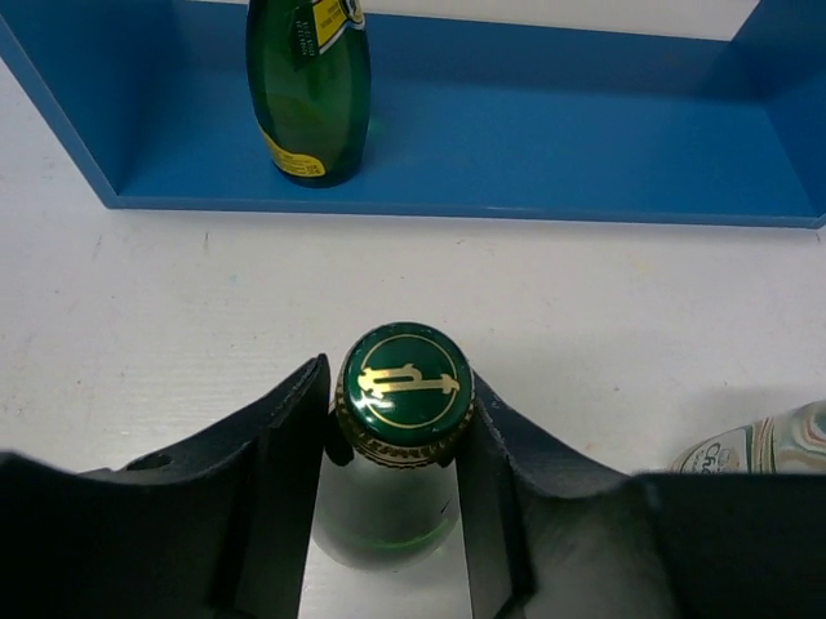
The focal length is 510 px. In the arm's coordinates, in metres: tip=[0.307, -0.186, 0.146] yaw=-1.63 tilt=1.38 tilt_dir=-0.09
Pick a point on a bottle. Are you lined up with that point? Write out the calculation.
Bottle: pixel (307, 52)
Going straight down, the gripper lands at: (391, 372)
Error right in the picture: about -0.043 m
Error up in the picture: about 0.170 m
Picture right, in the arm's axes = (cos(yaw), sin(yaw)) = (cos(-1.63), sin(-1.63)) = (-0.059, -0.998)
Picture up, in the arm's axes = (-sin(yaw), cos(yaw)) = (0.998, -0.059)
Move = error right * picture right + error up * picture up = -0.043 * (-0.059, -0.998) + 0.170 * (0.998, -0.059) = (0.172, 0.033) m
Goal = tip + move = (0.307, -0.186) + (0.172, 0.033) = (0.479, -0.153) m
Length of the move = sqrt(0.172^2 + 0.033^2) = 0.175 m
Lined up (within 0.02 m)? 0.175 >= 0.02, so no
